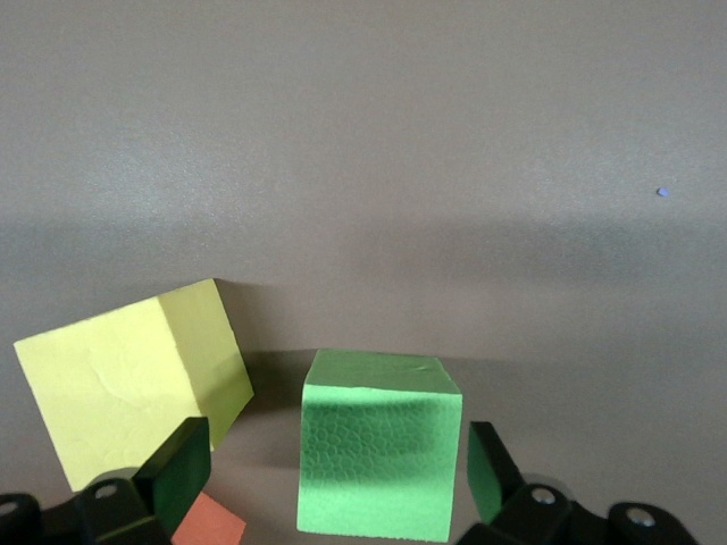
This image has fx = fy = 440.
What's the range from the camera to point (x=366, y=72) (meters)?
0.207m
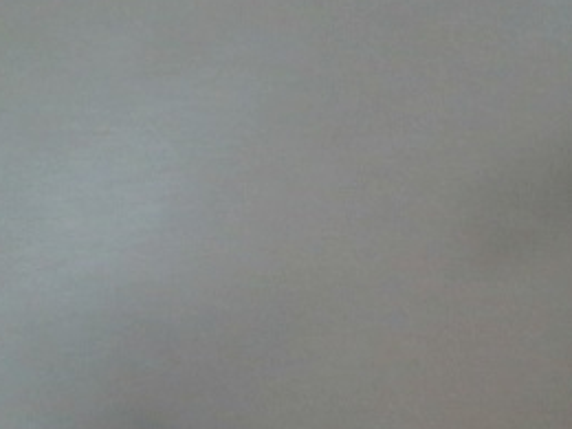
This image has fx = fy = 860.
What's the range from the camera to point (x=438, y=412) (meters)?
0.390m
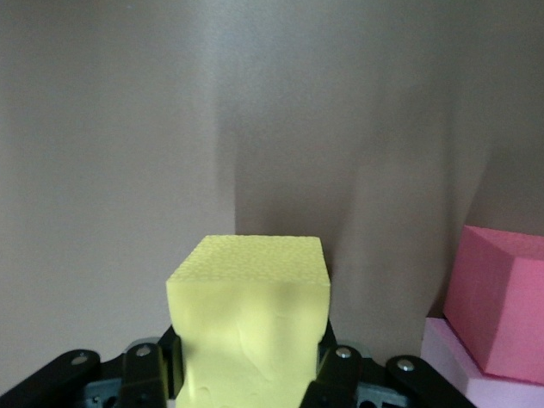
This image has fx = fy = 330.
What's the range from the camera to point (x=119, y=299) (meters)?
0.228m
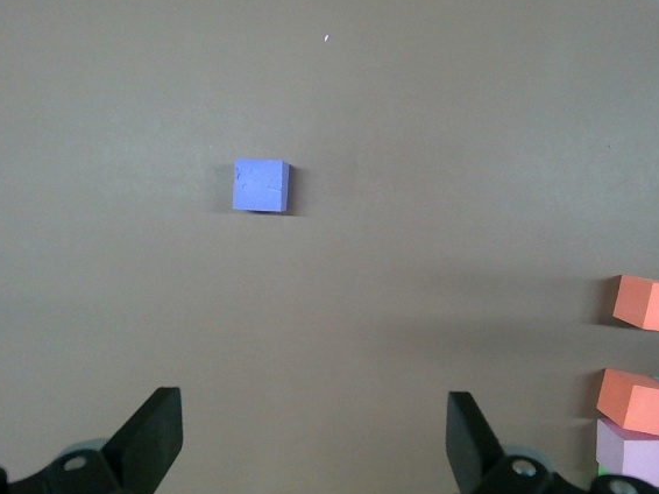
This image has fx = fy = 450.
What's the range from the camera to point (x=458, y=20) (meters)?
0.578m
